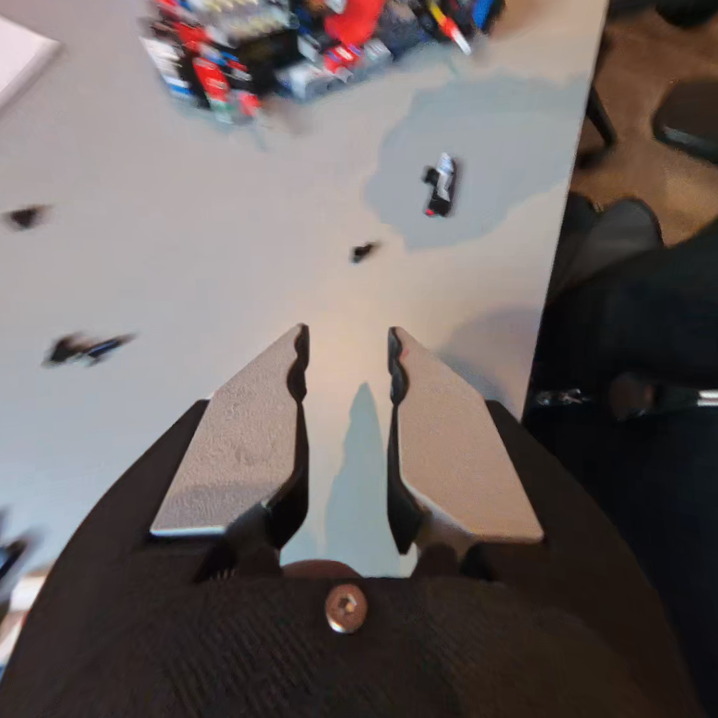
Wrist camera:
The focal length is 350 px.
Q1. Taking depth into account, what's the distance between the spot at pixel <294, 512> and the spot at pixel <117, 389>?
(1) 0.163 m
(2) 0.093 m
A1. 1

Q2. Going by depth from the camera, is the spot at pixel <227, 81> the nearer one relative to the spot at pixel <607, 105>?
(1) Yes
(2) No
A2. 1

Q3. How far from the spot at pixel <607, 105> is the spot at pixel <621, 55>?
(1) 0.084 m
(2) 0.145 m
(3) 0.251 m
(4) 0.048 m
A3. 3

